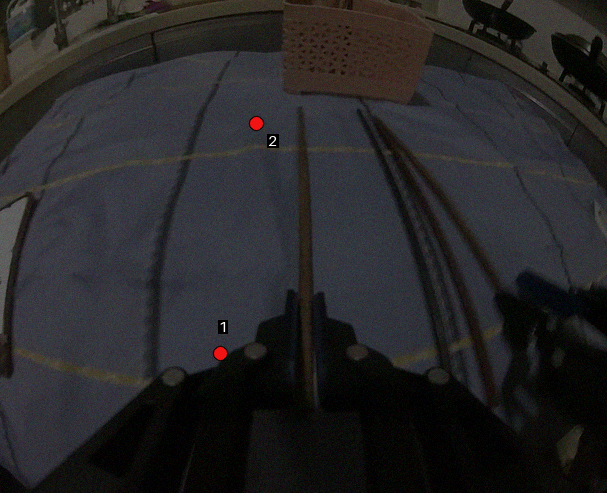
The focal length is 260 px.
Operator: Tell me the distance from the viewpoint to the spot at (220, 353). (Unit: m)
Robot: 0.110 metres
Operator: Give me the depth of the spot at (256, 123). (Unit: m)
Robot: 0.204 metres
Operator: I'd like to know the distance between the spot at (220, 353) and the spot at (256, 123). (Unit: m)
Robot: 0.181 metres
